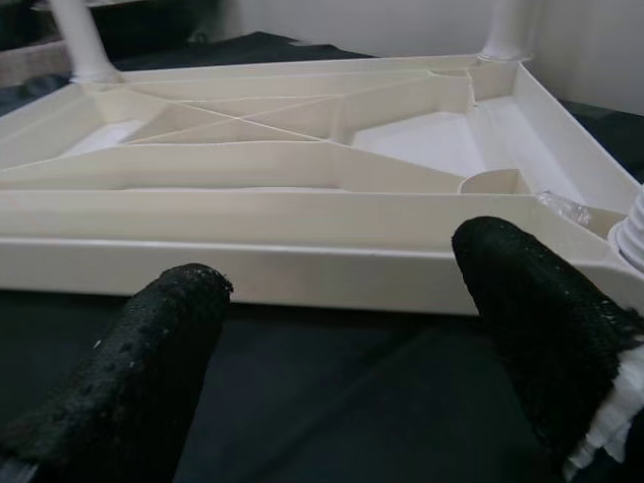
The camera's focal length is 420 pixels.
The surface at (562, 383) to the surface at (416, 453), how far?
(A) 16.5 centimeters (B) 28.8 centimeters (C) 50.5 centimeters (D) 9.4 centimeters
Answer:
(D) 9.4 centimeters
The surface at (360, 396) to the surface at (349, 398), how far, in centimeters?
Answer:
0.5 centimeters
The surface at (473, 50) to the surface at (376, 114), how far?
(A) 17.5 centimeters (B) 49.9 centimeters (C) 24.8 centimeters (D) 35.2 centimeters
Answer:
(A) 17.5 centimeters
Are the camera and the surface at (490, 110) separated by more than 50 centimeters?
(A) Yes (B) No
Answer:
(B) No
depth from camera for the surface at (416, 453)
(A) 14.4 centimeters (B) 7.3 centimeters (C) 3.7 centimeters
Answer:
(A) 14.4 centimeters
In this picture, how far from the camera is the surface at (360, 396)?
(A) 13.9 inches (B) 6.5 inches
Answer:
(B) 6.5 inches
